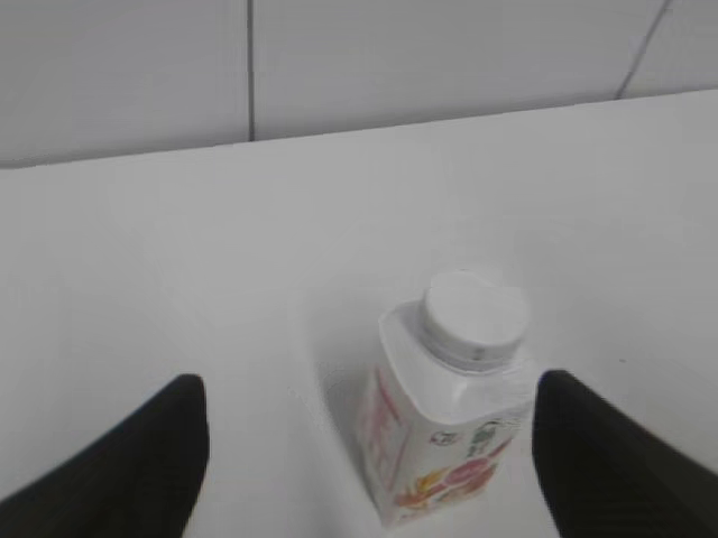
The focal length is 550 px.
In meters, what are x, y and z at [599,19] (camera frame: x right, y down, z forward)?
(0.218, -0.210, 0.505)

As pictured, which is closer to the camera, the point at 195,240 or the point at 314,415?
the point at 314,415

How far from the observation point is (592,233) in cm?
40.9

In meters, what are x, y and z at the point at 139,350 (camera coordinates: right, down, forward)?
(-0.120, 0.055, 0.305)

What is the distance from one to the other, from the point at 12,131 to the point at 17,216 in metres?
0.074

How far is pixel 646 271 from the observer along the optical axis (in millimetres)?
385

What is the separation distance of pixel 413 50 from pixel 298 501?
358 millimetres

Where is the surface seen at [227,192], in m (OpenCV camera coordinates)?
(-0.096, -0.043, 0.404)

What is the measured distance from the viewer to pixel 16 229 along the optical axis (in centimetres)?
35.9

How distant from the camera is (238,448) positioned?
0.889 ft

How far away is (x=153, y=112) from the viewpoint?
1.390ft

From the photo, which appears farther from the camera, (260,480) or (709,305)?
(709,305)

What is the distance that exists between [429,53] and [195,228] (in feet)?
0.812

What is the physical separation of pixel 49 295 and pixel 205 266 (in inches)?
3.49

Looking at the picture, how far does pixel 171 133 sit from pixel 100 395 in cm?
22.9

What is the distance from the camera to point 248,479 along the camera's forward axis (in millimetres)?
261

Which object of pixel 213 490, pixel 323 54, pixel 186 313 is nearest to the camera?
pixel 213 490

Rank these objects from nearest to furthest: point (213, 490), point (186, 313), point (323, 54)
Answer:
point (213, 490), point (186, 313), point (323, 54)

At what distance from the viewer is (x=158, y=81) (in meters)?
0.409

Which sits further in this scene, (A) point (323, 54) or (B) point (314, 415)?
(A) point (323, 54)

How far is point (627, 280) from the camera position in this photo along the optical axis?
37.7cm

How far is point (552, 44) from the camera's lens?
1.665 ft

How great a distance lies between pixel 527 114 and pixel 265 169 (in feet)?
0.841
